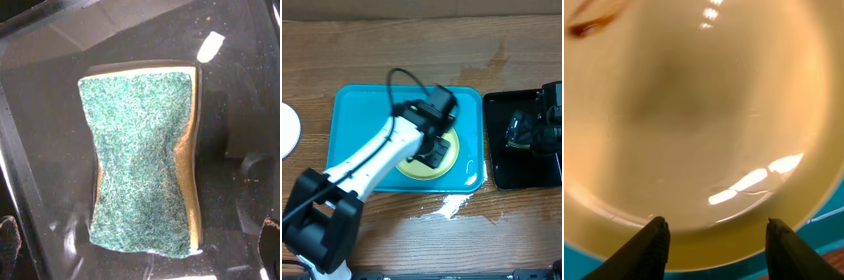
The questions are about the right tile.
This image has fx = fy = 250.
fingers -> the plate seen at (670, 117): lateral, vertical, depth? I need it in millimeters. Answer in JSON. Use signs: + is left and down and forward.
Answer: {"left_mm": 24, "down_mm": -24, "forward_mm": 56}
